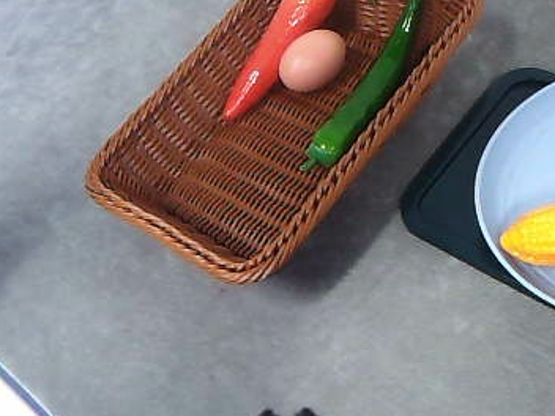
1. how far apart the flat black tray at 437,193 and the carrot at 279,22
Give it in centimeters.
19.0 cm
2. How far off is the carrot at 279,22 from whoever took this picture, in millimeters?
578 mm
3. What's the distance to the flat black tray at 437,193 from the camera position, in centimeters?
50.6 cm
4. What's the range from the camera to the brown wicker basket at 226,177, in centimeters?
56.6 cm
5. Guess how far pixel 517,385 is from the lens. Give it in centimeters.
41.6 cm
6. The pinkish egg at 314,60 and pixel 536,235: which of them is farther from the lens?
The pinkish egg at 314,60
